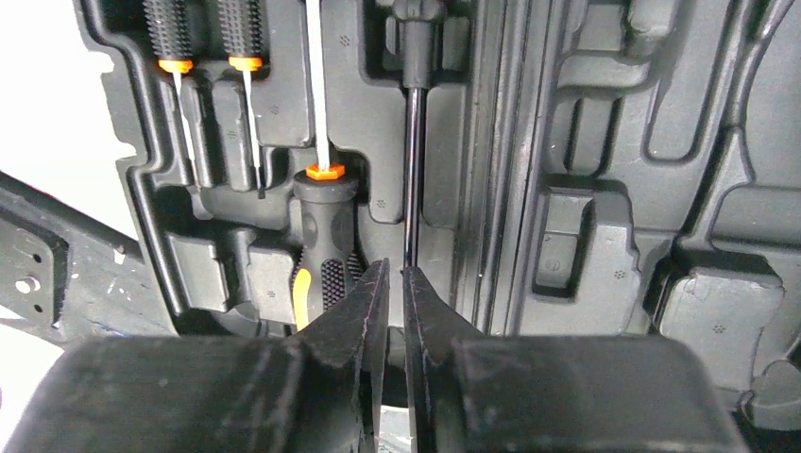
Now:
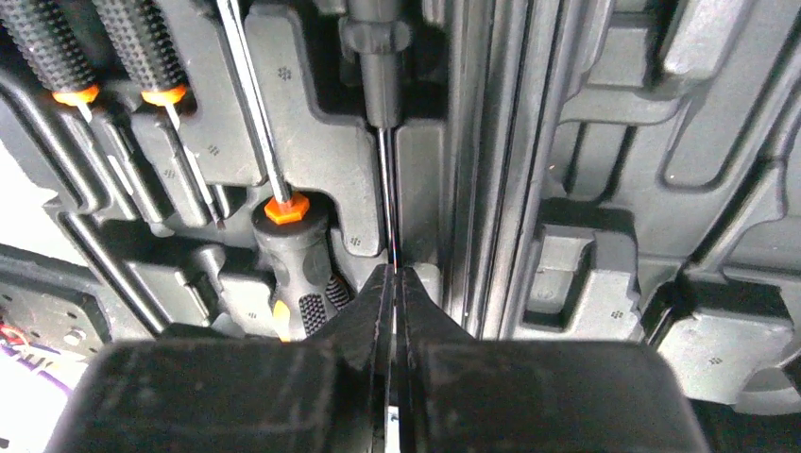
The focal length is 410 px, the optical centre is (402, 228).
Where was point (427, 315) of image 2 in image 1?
on the gripper
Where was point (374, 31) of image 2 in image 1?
out of view
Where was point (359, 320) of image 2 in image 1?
on the gripper
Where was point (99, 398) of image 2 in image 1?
on the gripper
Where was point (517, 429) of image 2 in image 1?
on the gripper
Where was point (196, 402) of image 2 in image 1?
on the gripper
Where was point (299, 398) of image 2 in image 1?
on the gripper
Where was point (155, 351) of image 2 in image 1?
on the gripper
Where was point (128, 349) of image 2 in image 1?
on the gripper
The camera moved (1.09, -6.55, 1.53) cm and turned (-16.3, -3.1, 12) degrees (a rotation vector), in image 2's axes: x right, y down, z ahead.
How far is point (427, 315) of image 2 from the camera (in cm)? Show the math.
In image 1: it moves with the camera, so can't triangulate
Depth by eye: about 9.6 cm
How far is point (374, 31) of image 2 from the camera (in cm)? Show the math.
In image 1: out of view, so can't triangulate
Depth by eye: about 8.4 cm
